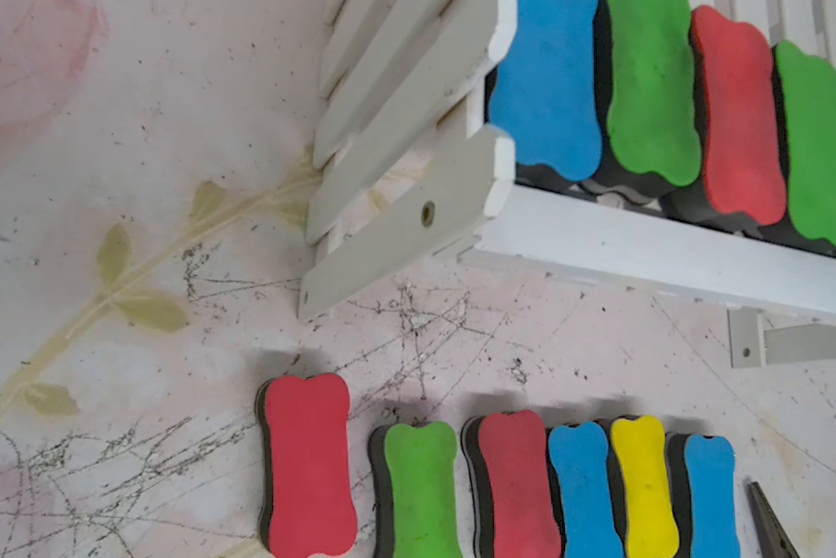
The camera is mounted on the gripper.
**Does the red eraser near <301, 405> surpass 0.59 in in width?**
Yep

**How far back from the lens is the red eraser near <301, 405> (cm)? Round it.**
26

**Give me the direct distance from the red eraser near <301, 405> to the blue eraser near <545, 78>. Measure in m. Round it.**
0.16

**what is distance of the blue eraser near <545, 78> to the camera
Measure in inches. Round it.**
7

